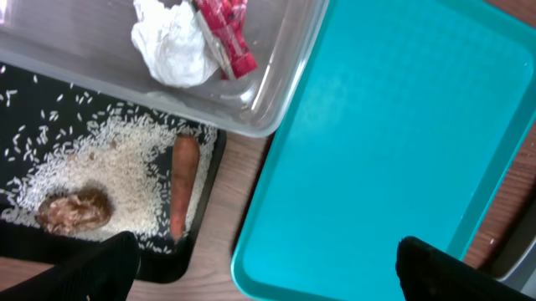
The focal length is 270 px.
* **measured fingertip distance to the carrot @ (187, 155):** 0.20 m
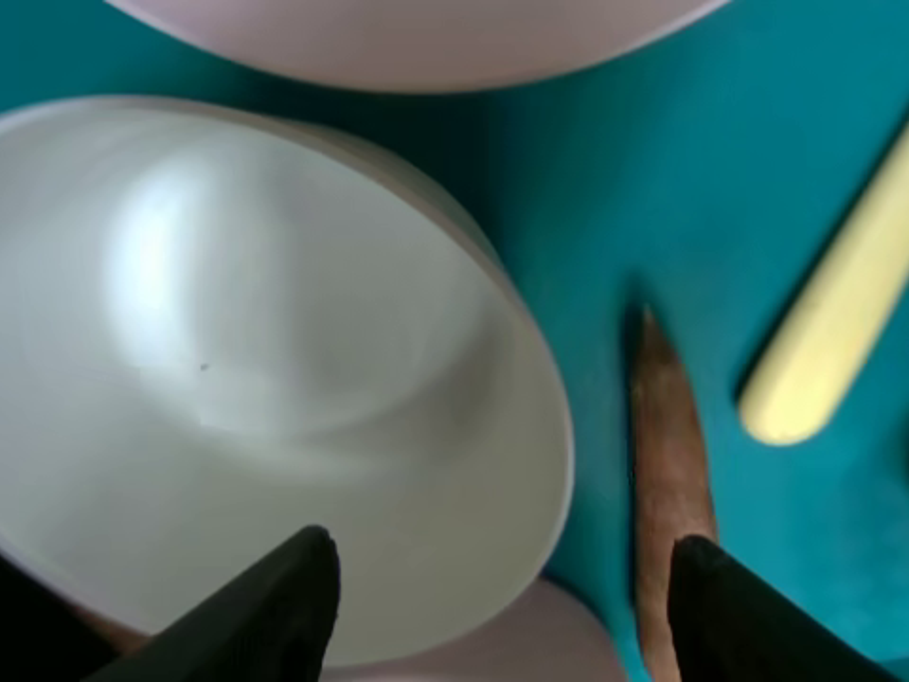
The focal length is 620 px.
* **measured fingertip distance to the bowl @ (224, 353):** 0.09 m
